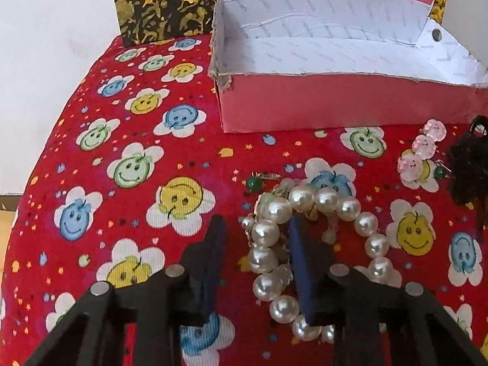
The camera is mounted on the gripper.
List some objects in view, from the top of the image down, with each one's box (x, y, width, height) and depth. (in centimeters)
- green bead earring: [433, 160, 19, 21]; 14.9 cm
- green bead earring: [245, 176, 18, 17]; 14.4 cm
- white pearl bracelet: [241, 178, 157, 165]; 11.1 cm

